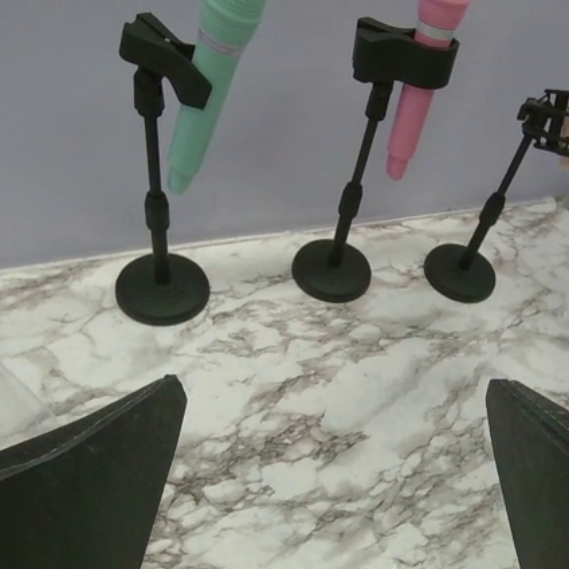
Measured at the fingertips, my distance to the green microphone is 14 inches.
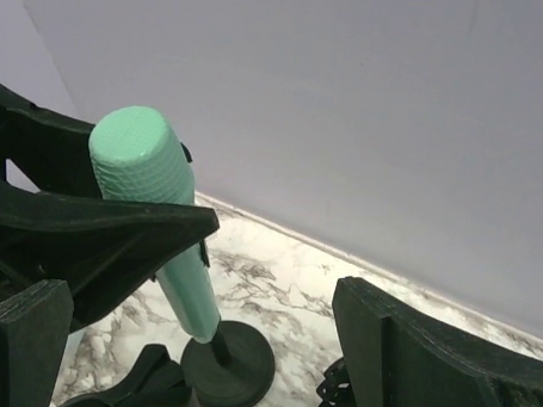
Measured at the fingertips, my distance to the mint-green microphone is 3 inches.
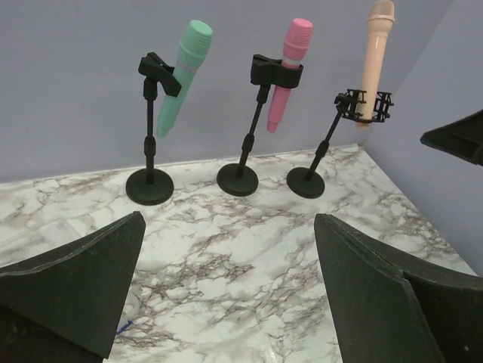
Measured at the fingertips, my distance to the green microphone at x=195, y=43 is 15 inches.
